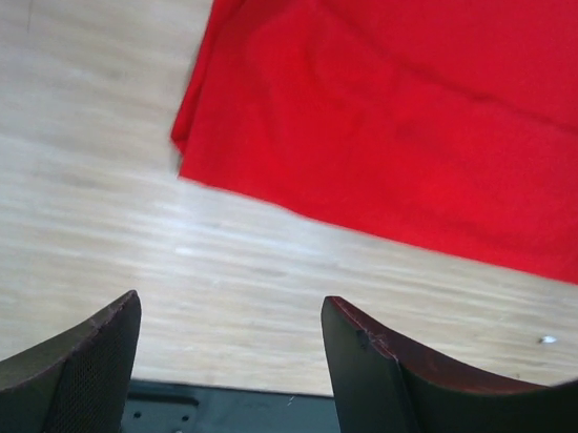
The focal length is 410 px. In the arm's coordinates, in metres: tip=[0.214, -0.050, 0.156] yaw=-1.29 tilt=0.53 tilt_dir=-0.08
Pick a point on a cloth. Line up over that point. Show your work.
Cloth: at (412, 119)
Spot straight below the gripper: (193, 195)
Gap right in the image ≈ 0.157 m
Gap up in the image ≈ 0.049 m
Image right, in the arm's axes = (cos(yaw), sin(yaw)) = (cos(-1.29), sin(-1.29)) = (0.277, -0.961)
Image up, in the arm's axes = (-sin(yaw), cos(yaw)) = (0.961, 0.277)
Move = gap right × image right + gap up × image up = 0.157 × (0.277, -0.961) + 0.049 × (0.961, 0.277) = (0.091, -0.137) m
Goal = tip + move = (0.214, -0.050) + (0.091, -0.137) = (0.305, -0.187) m
Length of the move = √(0.091² + (-0.137)²) = 0.164 m
Already lined up (within 0.02 m)? 0.164 ≥ 0.02, so no
